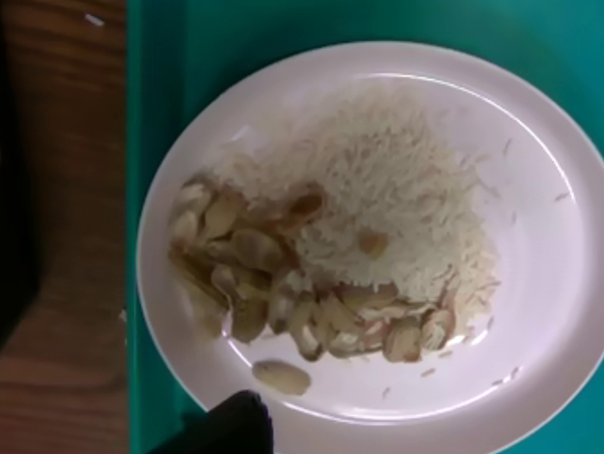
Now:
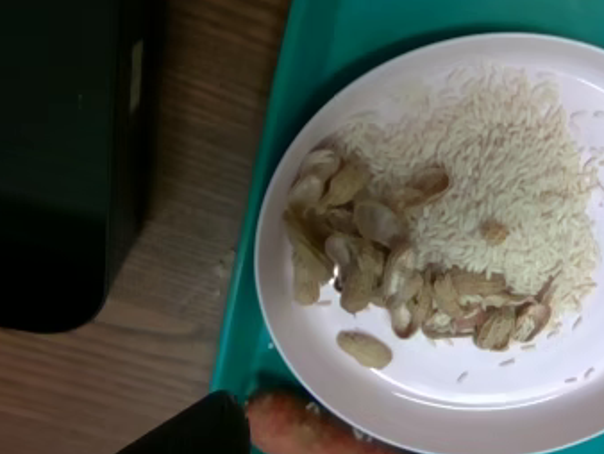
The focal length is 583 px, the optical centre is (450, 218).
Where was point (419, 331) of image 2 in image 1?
[326, 352]
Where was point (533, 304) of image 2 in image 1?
[436, 311]
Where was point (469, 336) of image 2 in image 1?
[379, 351]
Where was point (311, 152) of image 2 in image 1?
[183, 188]
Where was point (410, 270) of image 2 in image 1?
[297, 293]
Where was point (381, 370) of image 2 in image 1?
[302, 396]
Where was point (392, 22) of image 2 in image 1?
[240, 50]
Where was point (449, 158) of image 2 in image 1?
[320, 176]
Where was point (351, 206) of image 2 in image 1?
[229, 237]
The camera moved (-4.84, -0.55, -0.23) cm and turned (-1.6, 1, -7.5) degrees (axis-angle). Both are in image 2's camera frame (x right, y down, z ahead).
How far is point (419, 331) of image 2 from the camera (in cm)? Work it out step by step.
Same point in image 1: (326, 352)
Lens distortion: small
Corrected for the turn = (326, 352) rotated by (1.6, -1, 7.5) degrees = (301, 318)
Shift in x = 301 − 419 = -118 px
Pixels from centre = 301 − 450 = -149 px
Depth = (focal length × move right − pixels from centre × move ahead) ÷ shift = (583 × (-4.84) − (-149) × (-0.23)) ÷ (-118) = (-2821.72 − 34.27) ÷ (-118) = -2855.99 ÷ (-118) = 24.2 cm
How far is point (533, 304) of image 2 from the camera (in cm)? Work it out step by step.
Same point in image 1: (436, 311)
Lens distortion: small
Corrected for the turn = (436, 311) rotated by (1.6, -1, 7.5) degrees = (415, 291)
Shift in x = 415 − 533 = -118 px
Pixels from centre = 415 − 450 = -35 px
Depth = (focal length × move right − pixels from centre × move ahead) ÷ shift = (583 × (-4.84) − (-35) × (-0.23)) ÷ (-118) = (-2821.72 − 8.05) ÷ (-118) = -2829.77 ÷ (-118) = 24.0 cm
